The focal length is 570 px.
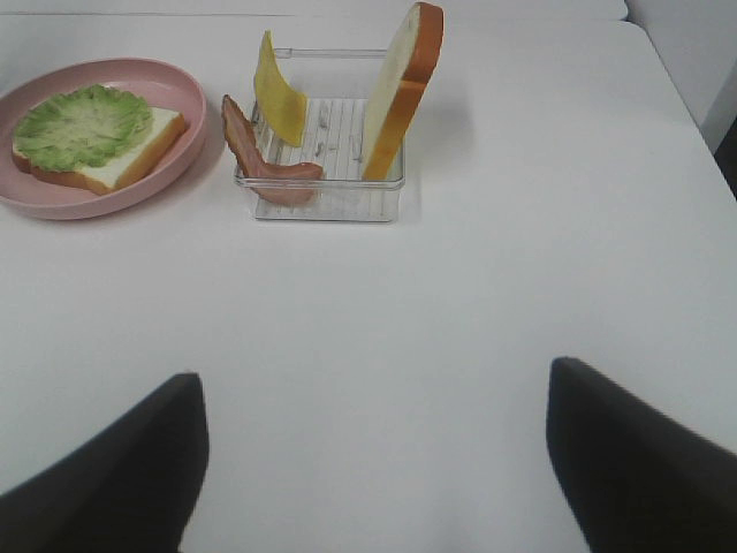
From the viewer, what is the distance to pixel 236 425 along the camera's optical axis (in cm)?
36.4

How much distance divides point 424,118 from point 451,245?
165mm

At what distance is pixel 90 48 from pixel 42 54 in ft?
0.17

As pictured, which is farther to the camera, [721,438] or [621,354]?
[621,354]

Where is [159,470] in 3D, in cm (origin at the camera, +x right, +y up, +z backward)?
(-3.4, -3.5, -9.5)

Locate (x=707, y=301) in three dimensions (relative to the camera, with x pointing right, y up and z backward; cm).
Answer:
(24.4, -3.3, -41.9)

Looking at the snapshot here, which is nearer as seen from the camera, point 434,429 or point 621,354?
point 434,429

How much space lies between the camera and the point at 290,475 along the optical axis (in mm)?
343

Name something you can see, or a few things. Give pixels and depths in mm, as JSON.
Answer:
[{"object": "leaning slice", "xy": [392, 104], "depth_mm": 439}]

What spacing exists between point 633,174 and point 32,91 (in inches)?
22.16

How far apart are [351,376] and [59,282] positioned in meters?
0.24

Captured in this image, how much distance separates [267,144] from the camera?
519 millimetres

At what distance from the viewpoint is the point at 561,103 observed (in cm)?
57.3

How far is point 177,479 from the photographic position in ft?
0.34

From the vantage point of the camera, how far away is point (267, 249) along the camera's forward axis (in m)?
0.46

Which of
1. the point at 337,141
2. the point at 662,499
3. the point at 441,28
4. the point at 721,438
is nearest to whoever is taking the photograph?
the point at 662,499

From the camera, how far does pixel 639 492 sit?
86 millimetres

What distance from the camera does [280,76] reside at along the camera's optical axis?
546 millimetres
